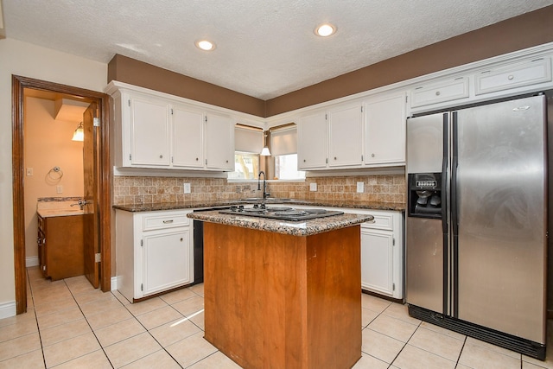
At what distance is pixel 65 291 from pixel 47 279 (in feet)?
2.10

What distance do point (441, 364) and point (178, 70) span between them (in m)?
3.71

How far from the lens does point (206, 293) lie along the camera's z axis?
6.51ft

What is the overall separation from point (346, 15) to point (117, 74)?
2324 mm

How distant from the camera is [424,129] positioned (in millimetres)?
2305

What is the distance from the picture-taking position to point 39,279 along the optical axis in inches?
132

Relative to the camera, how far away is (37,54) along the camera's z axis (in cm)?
262

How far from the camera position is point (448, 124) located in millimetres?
2166

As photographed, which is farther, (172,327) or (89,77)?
(89,77)

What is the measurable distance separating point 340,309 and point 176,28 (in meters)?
2.57

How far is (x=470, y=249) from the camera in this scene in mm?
2066

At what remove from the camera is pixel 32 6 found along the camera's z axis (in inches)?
81.6

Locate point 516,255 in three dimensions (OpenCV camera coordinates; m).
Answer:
(1.67, 0.49, 1.88)

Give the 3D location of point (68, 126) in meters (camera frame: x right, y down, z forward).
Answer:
(-3.27, -0.91, 4.26)

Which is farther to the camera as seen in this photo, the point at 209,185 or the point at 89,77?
the point at 209,185

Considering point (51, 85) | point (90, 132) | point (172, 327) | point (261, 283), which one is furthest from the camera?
point (90, 132)

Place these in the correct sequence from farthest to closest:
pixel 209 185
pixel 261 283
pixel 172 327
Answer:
pixel 209 185, pixel 172 327, pixel 261 283

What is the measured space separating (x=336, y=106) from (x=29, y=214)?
4.53m

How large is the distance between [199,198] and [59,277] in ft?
6.30

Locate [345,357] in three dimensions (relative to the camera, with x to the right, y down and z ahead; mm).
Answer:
(421, 1060, 1659)

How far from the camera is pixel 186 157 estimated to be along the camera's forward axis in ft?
10.9

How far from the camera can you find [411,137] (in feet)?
7.82

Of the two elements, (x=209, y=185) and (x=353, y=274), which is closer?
(x=353, y=274)
